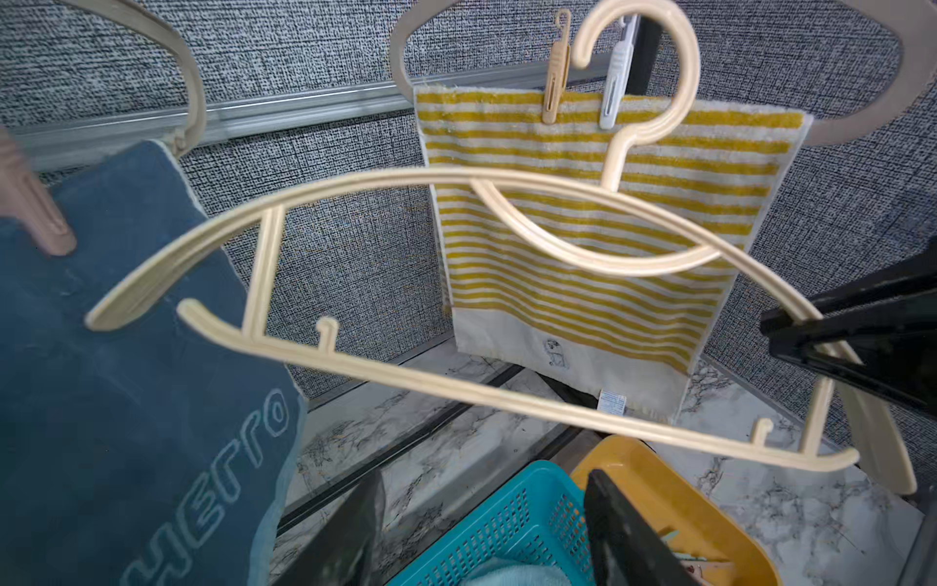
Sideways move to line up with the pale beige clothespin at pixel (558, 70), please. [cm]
6.7 cm to the right
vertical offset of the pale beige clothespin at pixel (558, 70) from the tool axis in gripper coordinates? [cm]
12.5 cm up
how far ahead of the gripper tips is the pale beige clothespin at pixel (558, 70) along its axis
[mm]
about 269 mm
